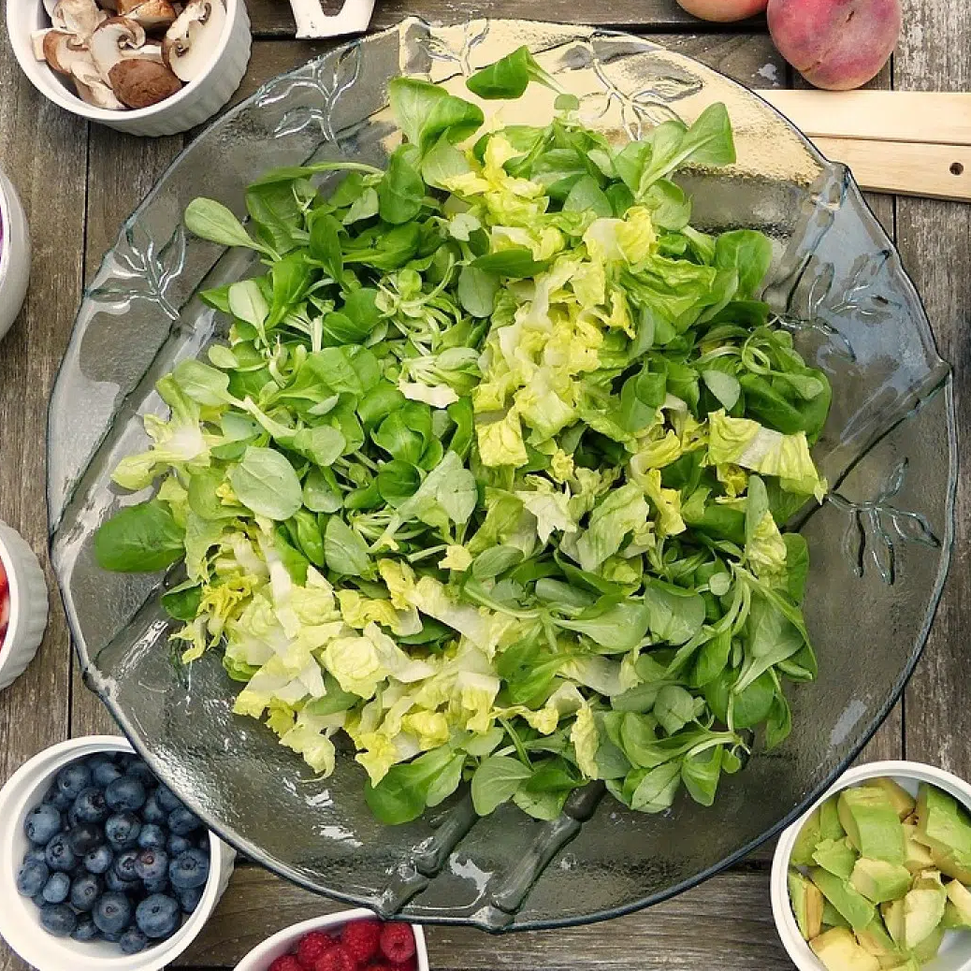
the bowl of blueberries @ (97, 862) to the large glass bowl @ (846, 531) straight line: 13 inches
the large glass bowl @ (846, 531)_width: 13 inches
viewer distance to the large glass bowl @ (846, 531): 20 inches
